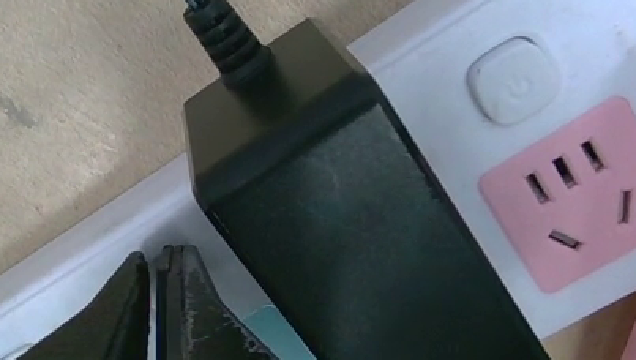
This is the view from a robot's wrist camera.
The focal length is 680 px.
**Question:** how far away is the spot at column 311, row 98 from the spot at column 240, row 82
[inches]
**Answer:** About 1.1 inches

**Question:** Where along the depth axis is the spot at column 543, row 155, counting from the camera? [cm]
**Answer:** About 14.8 centimeters

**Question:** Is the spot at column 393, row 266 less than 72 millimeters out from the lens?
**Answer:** Nope

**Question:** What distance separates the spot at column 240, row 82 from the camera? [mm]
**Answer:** About 116 millimeters

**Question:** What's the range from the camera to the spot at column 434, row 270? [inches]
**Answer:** About 3.9 inches

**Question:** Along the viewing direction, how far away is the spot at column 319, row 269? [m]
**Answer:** About 0.096 meters

